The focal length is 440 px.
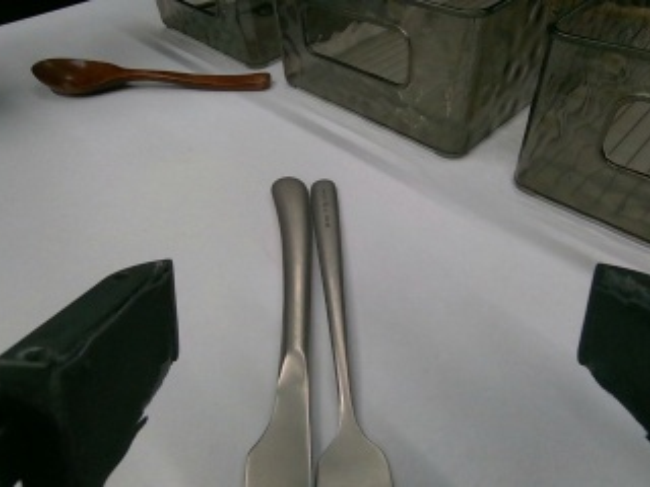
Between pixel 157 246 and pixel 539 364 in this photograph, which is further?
pixel 157 246

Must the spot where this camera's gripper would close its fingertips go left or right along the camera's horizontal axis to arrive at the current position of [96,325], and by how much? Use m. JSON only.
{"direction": "left", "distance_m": 0.044}

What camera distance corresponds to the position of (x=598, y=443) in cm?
13.3

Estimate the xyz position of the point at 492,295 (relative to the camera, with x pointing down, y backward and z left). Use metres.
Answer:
(0.021, -0.175, -0.067)

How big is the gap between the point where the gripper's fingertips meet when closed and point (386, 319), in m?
0.066

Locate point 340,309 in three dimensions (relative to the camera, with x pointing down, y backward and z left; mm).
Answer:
(26, -174, -6)

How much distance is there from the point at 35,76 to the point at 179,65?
0.347ft

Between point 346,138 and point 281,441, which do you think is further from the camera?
point 346,138

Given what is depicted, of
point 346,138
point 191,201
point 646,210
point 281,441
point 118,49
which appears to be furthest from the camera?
point 118,49

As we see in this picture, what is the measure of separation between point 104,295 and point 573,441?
139 millimetres

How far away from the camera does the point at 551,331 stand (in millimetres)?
161

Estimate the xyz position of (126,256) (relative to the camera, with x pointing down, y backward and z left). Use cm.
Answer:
(0.6, -21.2, 9.4)

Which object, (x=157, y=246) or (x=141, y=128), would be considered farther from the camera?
(x=141, y=128)

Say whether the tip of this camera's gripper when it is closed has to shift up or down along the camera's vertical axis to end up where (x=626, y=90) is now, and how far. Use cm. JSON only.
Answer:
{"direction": "up", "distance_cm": 6.3}

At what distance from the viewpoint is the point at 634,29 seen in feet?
0.982

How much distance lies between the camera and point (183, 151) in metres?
0.269

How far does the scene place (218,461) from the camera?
0.466 ft

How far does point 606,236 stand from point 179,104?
0.893 feet

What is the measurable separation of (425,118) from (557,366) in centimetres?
13.9

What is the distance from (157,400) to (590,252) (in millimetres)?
182

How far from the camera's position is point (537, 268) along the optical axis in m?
0.181

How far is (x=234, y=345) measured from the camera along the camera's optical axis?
0.171 m

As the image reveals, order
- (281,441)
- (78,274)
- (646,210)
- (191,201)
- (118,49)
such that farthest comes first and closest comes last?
(118,49)
(191,201)
(78,274)
(646,210)
(281,441)

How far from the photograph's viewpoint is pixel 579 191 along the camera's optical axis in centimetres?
19.4

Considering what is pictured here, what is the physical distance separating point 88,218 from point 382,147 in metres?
0.164

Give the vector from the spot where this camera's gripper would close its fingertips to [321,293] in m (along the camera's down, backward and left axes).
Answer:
(0.014, -0.072, 0.012)

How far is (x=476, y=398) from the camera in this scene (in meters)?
0.147
